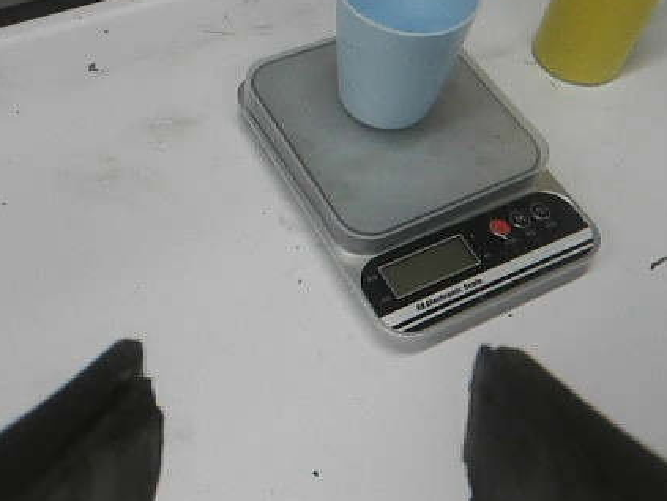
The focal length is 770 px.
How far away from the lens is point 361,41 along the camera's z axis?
38.8 cm

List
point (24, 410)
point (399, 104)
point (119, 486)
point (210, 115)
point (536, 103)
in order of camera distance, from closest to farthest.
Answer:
point (119, 486) < point (24, 410) < point (399, 104) < point (210, 115) < point (536, 103)

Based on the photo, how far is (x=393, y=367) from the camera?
0.406 metres

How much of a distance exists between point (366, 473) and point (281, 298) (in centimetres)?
10.3

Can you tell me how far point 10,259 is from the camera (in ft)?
1.380

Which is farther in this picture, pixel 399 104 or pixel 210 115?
pixel 210 115

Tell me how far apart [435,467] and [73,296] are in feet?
0.677

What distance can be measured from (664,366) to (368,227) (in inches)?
6.92

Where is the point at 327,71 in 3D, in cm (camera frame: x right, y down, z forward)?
(-0.4, -10.9, 46.8)

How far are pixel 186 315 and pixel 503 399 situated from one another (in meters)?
0.321

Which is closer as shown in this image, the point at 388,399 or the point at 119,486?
the point at 119,486

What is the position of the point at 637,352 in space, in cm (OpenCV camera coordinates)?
(16.5, 5.5, 42.6)

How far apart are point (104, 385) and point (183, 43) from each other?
46.0cm

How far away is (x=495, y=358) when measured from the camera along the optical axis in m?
0.111

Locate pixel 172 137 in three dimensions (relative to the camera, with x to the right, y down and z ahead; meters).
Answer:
(-0.100, -0.070, 0.479)

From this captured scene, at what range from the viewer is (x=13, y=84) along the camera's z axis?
0.490 m

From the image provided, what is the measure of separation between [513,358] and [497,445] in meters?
0.012

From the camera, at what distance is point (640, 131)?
20.49 inches

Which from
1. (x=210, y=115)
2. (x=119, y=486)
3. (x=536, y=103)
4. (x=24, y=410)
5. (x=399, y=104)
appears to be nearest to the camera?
(x=119, y=486)

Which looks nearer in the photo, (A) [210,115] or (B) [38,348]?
(B) [38,348]

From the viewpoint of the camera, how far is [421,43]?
0.377 meters

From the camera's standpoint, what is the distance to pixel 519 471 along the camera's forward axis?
0.101 m

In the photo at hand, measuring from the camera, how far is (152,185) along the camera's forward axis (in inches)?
17.99
